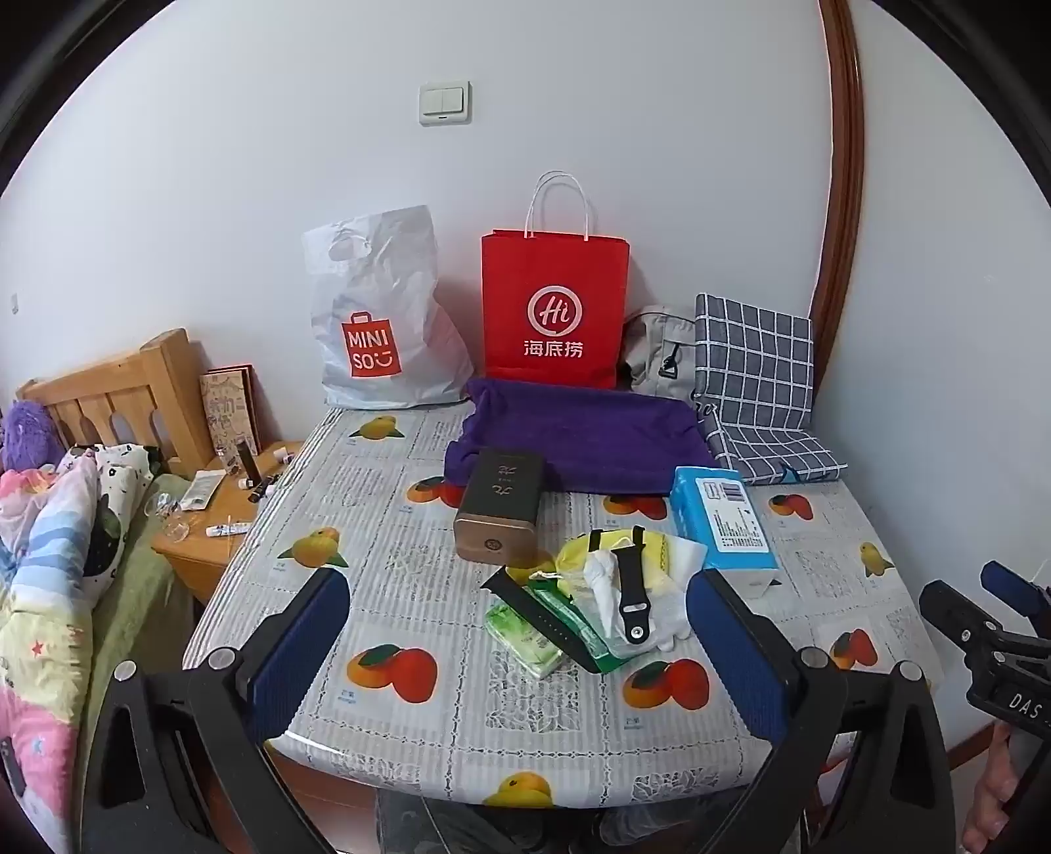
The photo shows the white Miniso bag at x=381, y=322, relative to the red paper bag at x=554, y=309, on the left.
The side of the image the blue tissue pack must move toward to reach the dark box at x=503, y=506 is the left.
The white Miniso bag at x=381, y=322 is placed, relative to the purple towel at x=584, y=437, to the left in this shot.
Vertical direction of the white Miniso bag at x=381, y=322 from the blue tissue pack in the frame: up
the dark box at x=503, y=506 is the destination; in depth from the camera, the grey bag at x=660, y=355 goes closer
